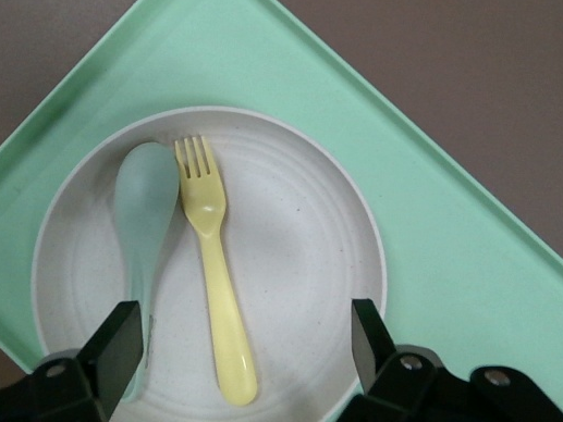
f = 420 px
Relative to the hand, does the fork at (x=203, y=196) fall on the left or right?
The fork at (x=203, y=196)? left.
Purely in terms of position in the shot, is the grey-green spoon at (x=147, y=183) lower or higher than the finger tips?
In the shot, the grey-green spoon at (x=147, y=183) appears higher than the finger tips.
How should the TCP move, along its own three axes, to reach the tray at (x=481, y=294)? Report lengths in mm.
In the gripper's frame, the offset from the fingertips to the tray at (x=481, y=294) is 141 mm to the right, 34 mm down and 93 mm forward.
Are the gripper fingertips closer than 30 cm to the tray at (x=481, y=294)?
yes
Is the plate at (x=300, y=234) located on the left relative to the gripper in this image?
no
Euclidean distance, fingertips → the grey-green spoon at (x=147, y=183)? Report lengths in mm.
It measures 105 mm.
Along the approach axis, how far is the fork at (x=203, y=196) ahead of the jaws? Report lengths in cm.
8.9 cm or so.
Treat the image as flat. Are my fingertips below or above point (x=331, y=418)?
In the image, the fingertips are above point (x=331, y=418).
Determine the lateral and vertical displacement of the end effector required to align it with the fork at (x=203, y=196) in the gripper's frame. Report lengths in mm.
You'd move 31 mm to the left and 30 mm up.
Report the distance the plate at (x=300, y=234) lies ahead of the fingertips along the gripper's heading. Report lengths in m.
Around 0.096 m to go.
